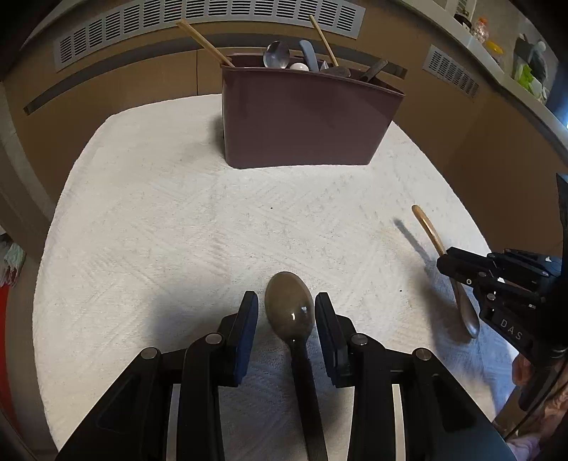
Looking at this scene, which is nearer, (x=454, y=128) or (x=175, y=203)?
(x=175, y=203)

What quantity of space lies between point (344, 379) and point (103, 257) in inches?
7.35

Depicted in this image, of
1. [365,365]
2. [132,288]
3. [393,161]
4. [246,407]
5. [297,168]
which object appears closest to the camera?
[365,365]

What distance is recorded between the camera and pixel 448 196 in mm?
255

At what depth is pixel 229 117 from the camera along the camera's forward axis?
16.3 centimetres

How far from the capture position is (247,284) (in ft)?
0.481

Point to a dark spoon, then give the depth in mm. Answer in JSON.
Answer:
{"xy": [289, 312], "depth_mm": 124}

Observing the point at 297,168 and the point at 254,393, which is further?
the point at 297,168

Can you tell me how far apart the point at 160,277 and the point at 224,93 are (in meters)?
0.153

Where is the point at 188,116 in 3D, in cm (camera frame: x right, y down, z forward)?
(-14.3, -18.3, 26.3)

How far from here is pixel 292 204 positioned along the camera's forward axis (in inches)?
7.58

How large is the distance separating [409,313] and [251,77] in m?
0.223

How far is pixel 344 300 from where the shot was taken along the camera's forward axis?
0.151 metres

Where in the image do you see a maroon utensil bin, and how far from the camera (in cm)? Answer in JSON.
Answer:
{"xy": [302, 120], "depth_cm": 17.7}

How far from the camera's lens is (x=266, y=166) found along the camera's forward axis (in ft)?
0.705

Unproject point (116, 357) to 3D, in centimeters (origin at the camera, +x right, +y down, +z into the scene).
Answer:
(-11.4, 8.0, 9.8)

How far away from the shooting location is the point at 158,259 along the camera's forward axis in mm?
143

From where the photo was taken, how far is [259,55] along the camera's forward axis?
16.7 centimetres

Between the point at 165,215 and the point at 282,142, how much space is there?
0.126 metres
